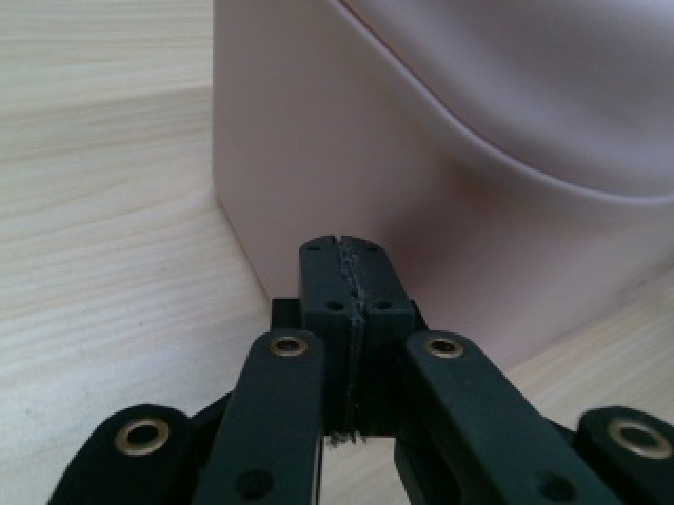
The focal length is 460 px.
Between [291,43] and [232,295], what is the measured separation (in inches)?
4.45

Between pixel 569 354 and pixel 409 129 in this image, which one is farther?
pixel 569 354

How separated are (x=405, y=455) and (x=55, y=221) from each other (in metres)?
0.18

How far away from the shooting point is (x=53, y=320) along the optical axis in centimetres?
16.5

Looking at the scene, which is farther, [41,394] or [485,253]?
[41,394]

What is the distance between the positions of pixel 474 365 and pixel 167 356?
0.13 metres

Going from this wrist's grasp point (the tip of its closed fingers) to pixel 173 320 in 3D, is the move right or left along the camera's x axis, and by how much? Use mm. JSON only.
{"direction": "left", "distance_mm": 65}

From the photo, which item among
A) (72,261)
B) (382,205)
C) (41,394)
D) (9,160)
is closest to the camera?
(382,205)

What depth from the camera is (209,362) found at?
17.0cm

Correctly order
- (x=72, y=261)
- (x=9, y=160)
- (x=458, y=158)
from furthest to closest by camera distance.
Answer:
(x=9, y=160) > (x=72, y=261) > (x=458, y=158)

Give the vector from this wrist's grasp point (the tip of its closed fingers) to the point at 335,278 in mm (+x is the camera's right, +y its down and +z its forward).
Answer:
(0, -2, -23)

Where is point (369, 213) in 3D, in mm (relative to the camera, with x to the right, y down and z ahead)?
(7, -8, 101)

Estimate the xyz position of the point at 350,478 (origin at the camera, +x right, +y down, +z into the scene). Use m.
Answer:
(0.004, 0.078, 0.157)

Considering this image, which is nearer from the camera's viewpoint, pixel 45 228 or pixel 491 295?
pixel 491 295

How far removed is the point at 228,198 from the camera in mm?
202

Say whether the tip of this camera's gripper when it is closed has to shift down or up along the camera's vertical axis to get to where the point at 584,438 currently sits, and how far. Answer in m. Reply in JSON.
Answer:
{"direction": "down", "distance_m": 0.017}

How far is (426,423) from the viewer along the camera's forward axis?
0.222 feet

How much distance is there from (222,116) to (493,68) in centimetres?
13.7

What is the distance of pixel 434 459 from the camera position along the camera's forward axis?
0.07 m

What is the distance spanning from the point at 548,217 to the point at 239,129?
0.417 ft

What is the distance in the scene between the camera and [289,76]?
116 millimetres

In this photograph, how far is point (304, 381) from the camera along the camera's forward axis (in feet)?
0.21

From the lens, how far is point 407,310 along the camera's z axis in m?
0.08

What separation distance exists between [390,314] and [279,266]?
10.0 centimetres

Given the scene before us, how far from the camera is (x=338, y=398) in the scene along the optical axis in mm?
83

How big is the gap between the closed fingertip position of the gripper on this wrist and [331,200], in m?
0.02

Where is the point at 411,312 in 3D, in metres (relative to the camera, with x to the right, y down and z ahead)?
(0.013, 0.010, 0.081)
